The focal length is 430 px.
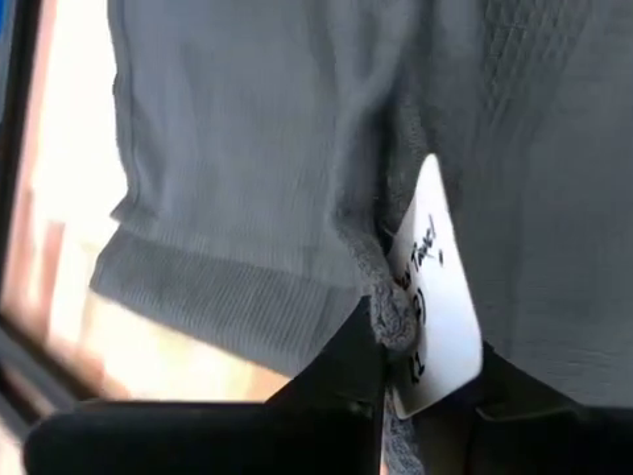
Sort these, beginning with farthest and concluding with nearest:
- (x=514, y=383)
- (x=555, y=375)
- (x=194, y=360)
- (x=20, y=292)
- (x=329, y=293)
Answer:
(x=20, y=292) > (x=194, y=360) > (x=329, y=293) > (x=555, y=375) > (x=514, y=383)

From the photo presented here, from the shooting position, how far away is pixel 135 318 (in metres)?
0.315

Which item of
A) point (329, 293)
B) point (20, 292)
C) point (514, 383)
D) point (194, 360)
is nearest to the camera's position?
point (514, 383)

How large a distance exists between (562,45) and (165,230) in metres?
0.232

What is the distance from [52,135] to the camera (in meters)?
0.386

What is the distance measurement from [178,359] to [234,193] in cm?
12.4

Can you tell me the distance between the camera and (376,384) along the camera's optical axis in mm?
62

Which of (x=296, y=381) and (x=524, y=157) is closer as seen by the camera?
(x=296, y=381)

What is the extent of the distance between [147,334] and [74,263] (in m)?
0.107

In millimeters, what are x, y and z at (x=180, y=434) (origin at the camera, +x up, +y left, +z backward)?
(-16, 11, -36)

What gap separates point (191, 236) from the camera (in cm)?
26.1

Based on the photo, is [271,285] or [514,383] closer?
[514,383]

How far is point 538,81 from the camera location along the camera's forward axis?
0.163m

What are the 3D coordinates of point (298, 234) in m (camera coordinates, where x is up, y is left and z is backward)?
(0.002, 0.009, -0.217)

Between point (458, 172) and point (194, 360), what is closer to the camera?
point (458, 172)

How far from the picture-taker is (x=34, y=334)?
39.6cm

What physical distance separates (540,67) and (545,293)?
3.49 inches

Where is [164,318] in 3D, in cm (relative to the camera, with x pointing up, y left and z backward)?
(-5.0, 9.3, -26.7)

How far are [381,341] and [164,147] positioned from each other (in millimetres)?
233

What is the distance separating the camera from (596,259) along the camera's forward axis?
0.152 m

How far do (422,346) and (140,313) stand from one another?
24.5 centimetres

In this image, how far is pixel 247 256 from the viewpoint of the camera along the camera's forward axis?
0.777 ft

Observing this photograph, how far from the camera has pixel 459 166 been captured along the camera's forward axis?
0.571 ft
